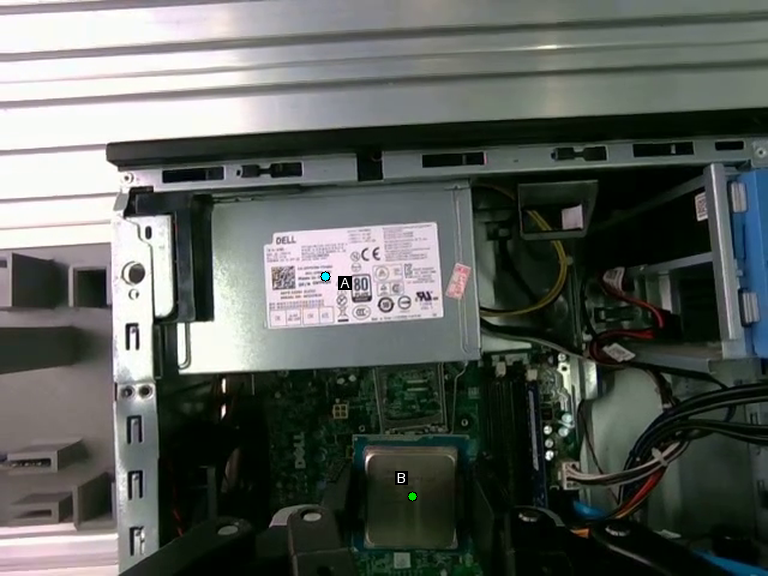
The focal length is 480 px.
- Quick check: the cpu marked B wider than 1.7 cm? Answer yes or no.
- Yes.
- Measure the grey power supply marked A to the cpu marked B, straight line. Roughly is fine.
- 10 cm.
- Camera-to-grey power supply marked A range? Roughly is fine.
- 21 cm.
